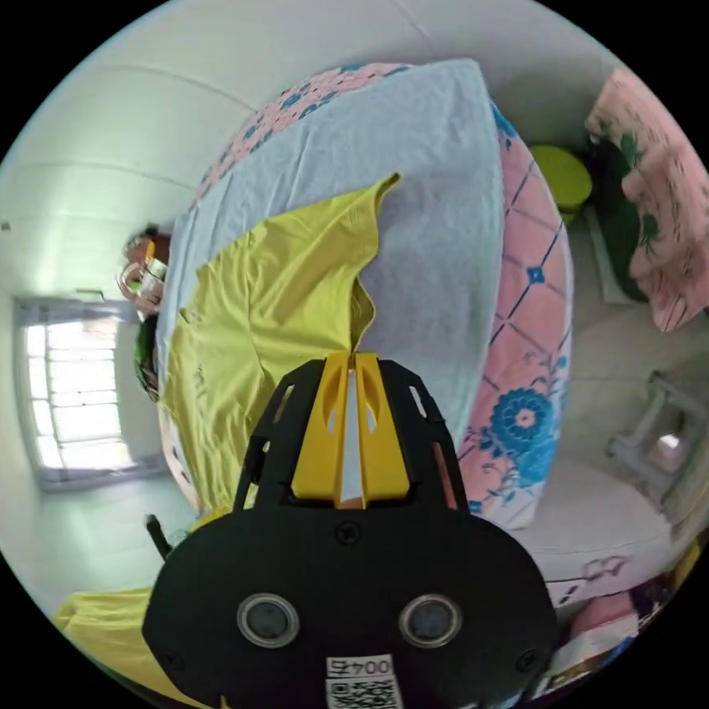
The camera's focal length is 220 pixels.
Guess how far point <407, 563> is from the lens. about 0.036m
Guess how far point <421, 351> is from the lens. about 0.187m
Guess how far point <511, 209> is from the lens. about 0.138m
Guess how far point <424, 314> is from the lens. about 0.186m
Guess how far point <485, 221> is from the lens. about 0.150m
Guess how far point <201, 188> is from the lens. about 0.641m
